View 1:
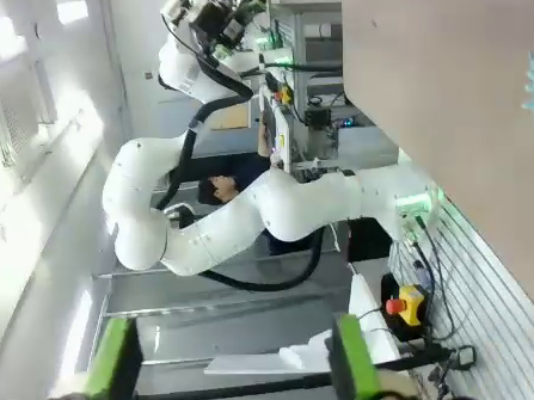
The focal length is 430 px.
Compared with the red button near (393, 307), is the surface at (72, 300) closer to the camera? no
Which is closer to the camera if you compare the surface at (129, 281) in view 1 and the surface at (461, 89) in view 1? Looks like the surface at (461, 89) in view 1.
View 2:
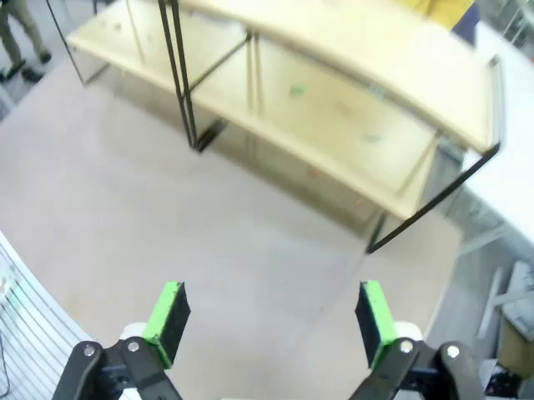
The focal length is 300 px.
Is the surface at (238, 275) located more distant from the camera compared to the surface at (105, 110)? no
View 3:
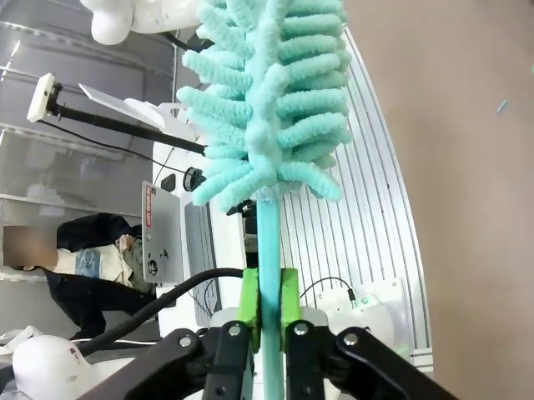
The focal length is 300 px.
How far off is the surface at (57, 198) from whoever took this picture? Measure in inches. Estimated at 104 inches.
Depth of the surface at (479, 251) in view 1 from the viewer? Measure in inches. Roughly 30 inches from the viewpoint.
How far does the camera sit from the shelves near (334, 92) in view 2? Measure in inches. Around 19 inches.
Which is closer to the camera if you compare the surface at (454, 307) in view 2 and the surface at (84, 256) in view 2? the surface at (84, 256) in view 2
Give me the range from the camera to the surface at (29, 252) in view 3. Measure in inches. Somewhere near 45 inches.
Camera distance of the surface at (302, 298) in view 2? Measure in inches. The surface at (302, 298) in view 2 sits about 20 inches away.
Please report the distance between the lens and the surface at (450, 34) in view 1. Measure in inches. Depth: 21 inches.
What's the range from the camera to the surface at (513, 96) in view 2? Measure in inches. Roughly 32 inches from the viewpoint.
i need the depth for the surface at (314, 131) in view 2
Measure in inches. Somewhere near 18 inches.
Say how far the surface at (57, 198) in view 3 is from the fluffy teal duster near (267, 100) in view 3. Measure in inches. About 132 inches, straight-line.
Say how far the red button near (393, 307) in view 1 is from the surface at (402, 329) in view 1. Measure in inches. I'd say 3 inches.
